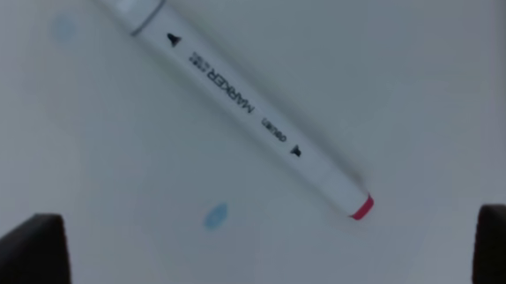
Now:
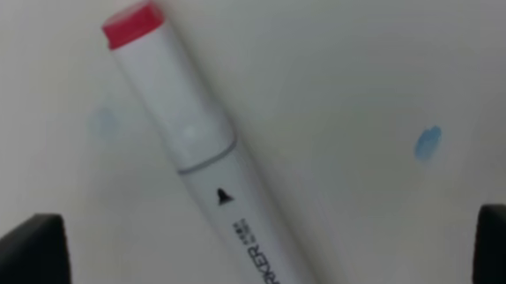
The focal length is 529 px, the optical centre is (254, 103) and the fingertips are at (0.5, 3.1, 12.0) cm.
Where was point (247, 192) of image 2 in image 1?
[189, 32]
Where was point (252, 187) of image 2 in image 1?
[190, 26]
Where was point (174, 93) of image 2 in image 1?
out of view
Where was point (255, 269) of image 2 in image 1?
[217, 88]
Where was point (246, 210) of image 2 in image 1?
[194, 45]
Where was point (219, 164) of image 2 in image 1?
[159, 15]
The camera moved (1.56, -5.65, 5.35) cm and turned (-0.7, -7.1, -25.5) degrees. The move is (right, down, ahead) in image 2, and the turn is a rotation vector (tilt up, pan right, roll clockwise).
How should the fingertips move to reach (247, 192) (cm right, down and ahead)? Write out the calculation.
Match in image 1: (189, 32)
Lens distortion: small
With the camera's turn undone = (189, 32) rotated by (0.7, 7.1, 25.5) degrees = (291, 19)
Parallax in y = 19 − 192 = -173 px
Pixels from centre = 19 − 103 = -84 px
Depth = (focal length × move down − pixels from centre × move ahead) ÷ parallax = (529 × (-5.65) − (-84) × 5.35) ÷ (-173) = (-2988.85 − (-449.4)) ÷ (-173) = -2539.45 ÷ (-173) = 14.7 cm
Right of the camera = (x − centre x) × depth ÷ focal length = (247 − 254) × 14.7 ÷ 529 = -0.2 cm
Down from the camera = (y − centre y) × depth ÷ focal length = (192 − 103) × 14.7 ÷ 529 = 2.5 cm
Offset = (right, down, depth) − fingertips = (-0.2, 2.5, 14.7) − (0.5, 3.1, 12.0) = (-0.7, -0.6, 2.7) cm
Between the fingers? no
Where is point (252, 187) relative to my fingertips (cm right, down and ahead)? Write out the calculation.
Match in image 1: (190, 26)
Lens distortion: small
With the camera's turn undone = (190, 26) rotated by (0.7, 7.1, 25.5) degrees = (294, 14)
Parallax in y = 14 − 187 = -173 px
Pixels from centre = 14 − 103 = -89 px
Depth = (focal length × move down − pixels from centre × move ahead) ÷ parallax = (529 × (-5.65) − (-89) × 5.35) ÷ (-173) = (-2988.85 − (-476.15)) ÷ (-173) = -2512.7 ÷ (-173) = 14.5 cm
Right of the camera = (x − centre x) × depth ÷ focal length = (252 − 254) × 14.5 ÷ 529 = -0.1 cm
Down from the camera = (y − centre y) × depth ÷ focal length = (187 − 103) × 14.5 ÷ 529 = 2.3 cm
Offset = (right, down, depth) − fingertips = (-0.1, 2.3, 14.5) − (0.5, 3.1, 12.0) = (-0.6, -0.8, 2.5) cm
Between the fingers? no
